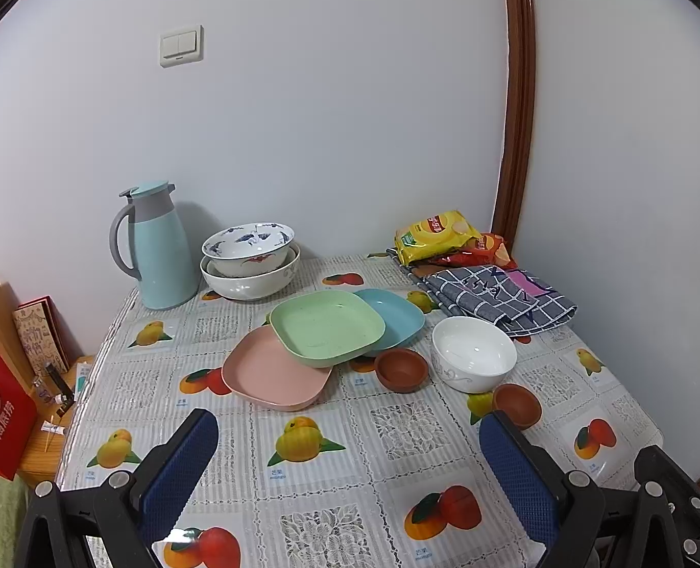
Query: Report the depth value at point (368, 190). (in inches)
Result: It's about 27.9 in away.
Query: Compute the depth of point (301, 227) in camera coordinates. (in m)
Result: It's roughly 0.705 m from the lens.
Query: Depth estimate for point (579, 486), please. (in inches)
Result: Approximately 2.1 in.
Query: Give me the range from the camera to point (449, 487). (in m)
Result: I'd say 0.265 m.
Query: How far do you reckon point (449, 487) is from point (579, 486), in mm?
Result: That's roughly 266 mm.
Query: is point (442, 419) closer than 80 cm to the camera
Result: Yes
